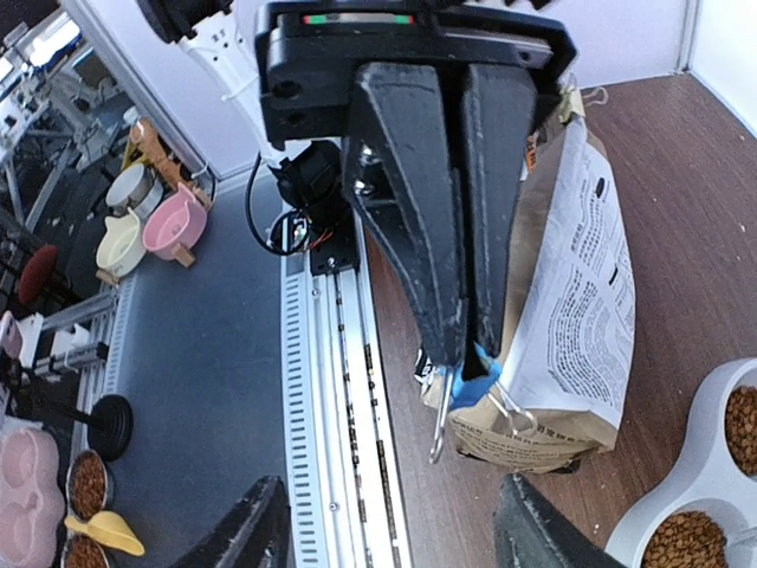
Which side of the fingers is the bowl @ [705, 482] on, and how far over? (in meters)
0.286m to the right
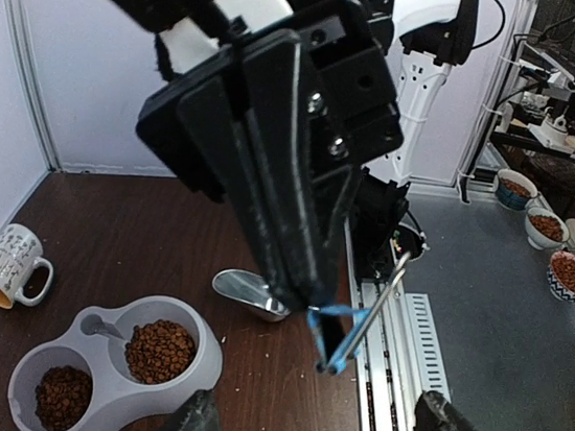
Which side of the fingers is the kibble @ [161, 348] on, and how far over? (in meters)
0.195m to the left
